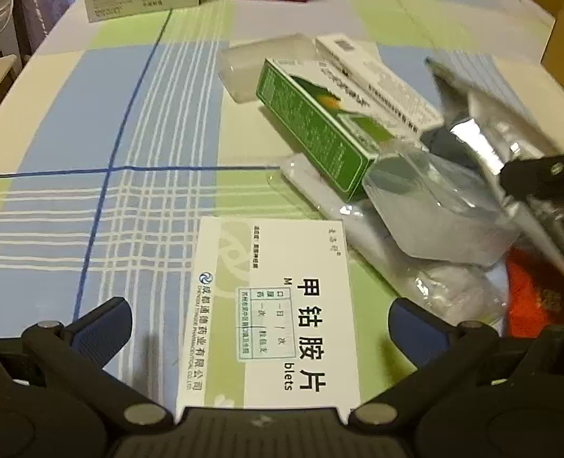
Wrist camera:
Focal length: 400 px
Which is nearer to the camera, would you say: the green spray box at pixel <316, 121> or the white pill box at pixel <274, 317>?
the white pill box
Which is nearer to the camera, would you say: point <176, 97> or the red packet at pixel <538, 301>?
the red packet at pixel <538, 301>
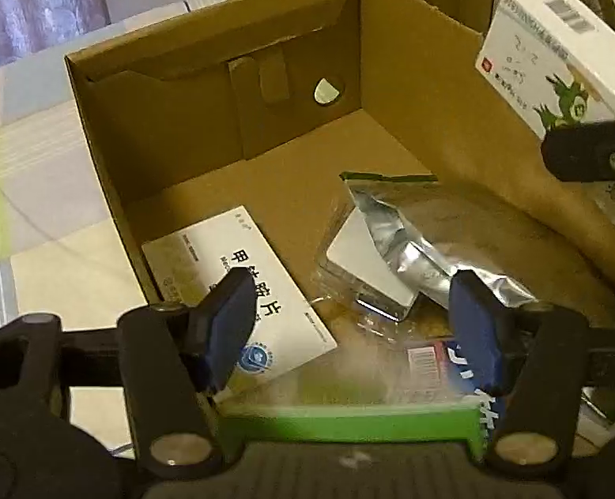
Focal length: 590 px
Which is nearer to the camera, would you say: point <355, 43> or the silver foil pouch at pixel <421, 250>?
the silver foil pouch at pixel <421, 250>
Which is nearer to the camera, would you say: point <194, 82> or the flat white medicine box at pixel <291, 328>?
the flat white medicine box at pixel <291, 328>
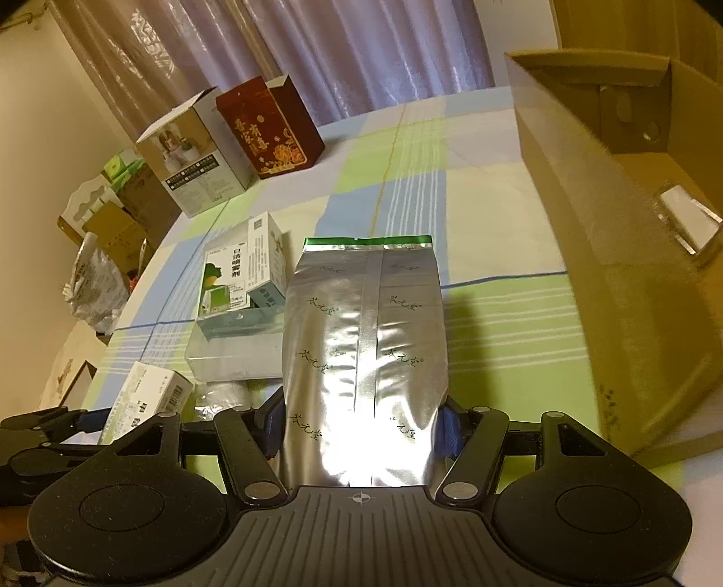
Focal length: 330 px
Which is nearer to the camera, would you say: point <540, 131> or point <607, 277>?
point <607, 277>
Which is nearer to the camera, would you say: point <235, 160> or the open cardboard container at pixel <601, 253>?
the open cardboard container at pixel <601, 253>
